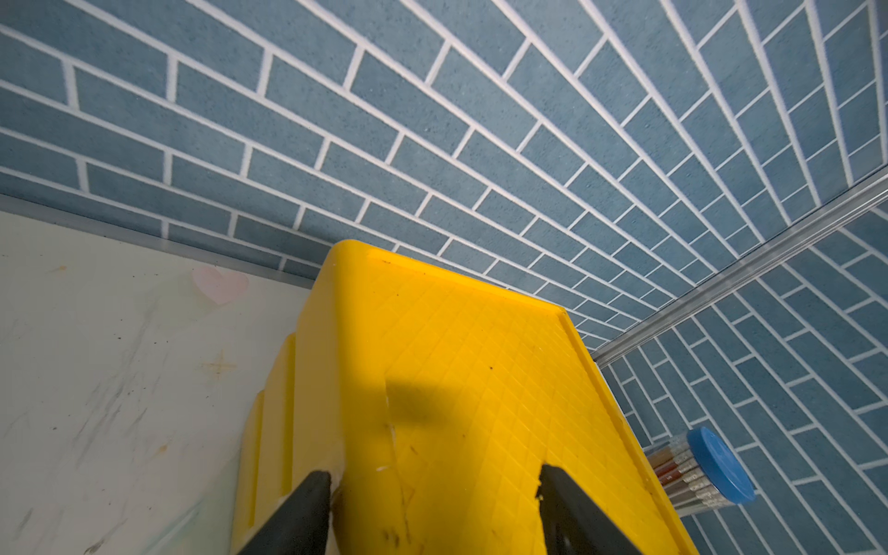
- What's the along-axis gap between the gripper tips and the blue cap?
- Roughly 13.7 cm ahead of the tips.
- Operator check: the blue cap left or right of TCP?
- Right, no doubt.
